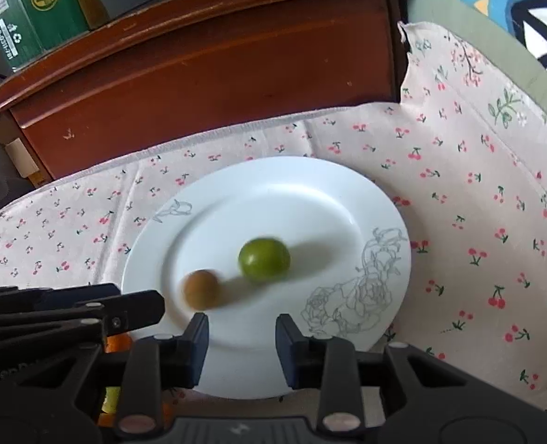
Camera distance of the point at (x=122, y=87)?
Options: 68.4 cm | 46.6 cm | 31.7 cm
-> 31.7 cm
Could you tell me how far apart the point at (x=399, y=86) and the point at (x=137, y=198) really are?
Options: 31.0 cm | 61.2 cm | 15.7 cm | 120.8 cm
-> 31.0 cm
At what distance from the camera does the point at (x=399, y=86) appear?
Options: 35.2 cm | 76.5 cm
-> 35.2 cm
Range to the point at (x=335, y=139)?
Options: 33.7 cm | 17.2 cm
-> 33.7 cm
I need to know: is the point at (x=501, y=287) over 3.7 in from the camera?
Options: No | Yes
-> Yes
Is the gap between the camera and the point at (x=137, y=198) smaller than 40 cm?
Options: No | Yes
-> Yes
